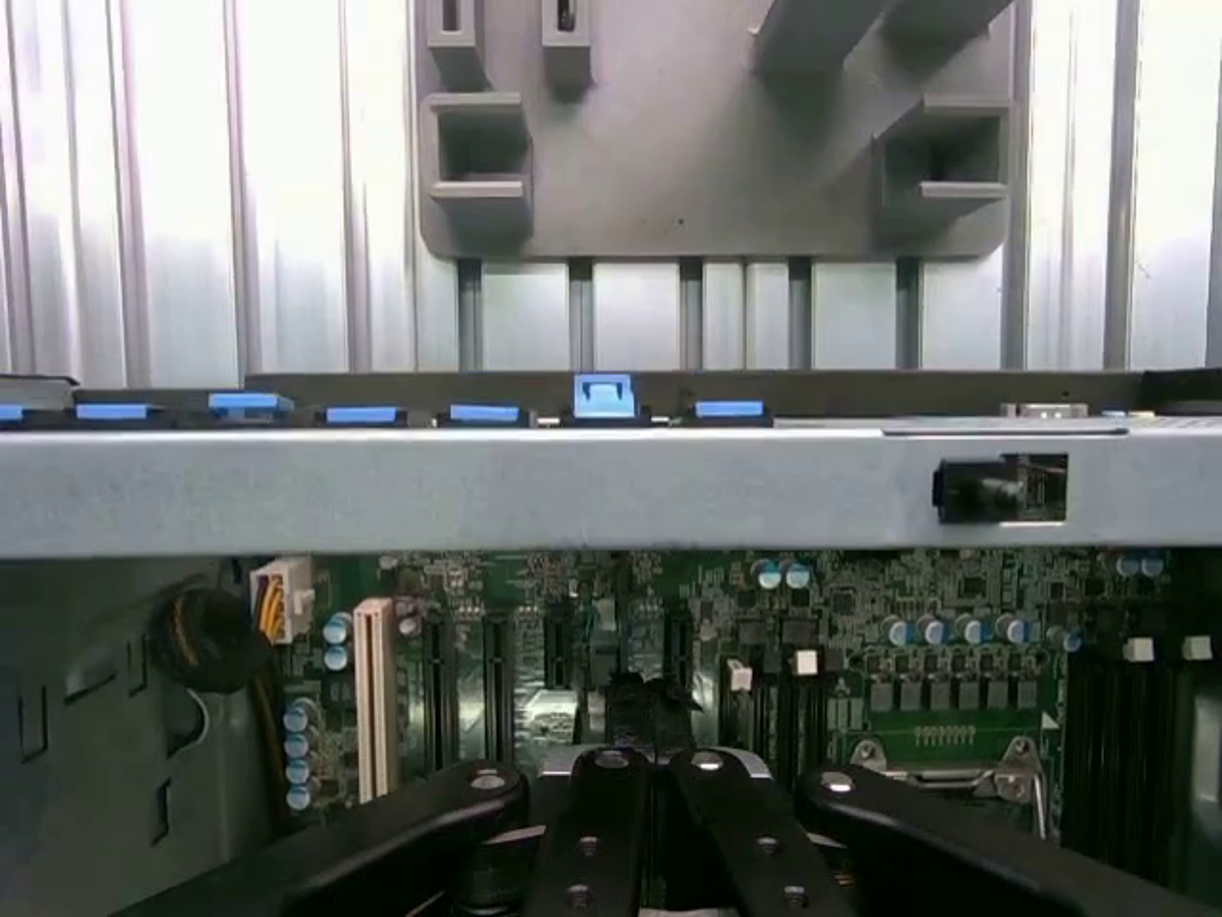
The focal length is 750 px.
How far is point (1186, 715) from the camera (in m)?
0.264
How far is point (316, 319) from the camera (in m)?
0.269
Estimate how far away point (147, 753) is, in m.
0.193
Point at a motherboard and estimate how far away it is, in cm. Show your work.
Pixel: (905, 663)
Endpoints: (280, 677), (1065, 693)
Size in pixels = sqrt((1065 - 280)^2 + (693 - 677)^2) = 785 px
Actual size: about 27.5 cm
Depth = focal length * actual size / size in pixels = 750 * 27.5 / 785 = 26.3 cm
